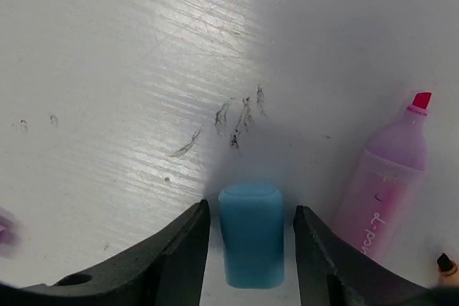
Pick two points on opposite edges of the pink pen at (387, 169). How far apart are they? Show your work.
True size ≈ 2.2 cm
Endpoints: (361, 158), (418, 183)
Apparent size = sqrt((418 - 361)^2 + (183 - 158)^2) = 62 px
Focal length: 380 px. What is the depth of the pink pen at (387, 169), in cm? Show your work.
Distance = focal length * true size / apparent size = 380 * 2.2 / 62 = 13.5 cm
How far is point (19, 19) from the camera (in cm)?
13.2
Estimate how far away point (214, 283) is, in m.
0.165
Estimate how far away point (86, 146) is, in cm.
14.7
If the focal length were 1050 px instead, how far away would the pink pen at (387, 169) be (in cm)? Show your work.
Distance = focal length * true size / apparent size = 1050 * 2.2 / 62 = 37.3 cm
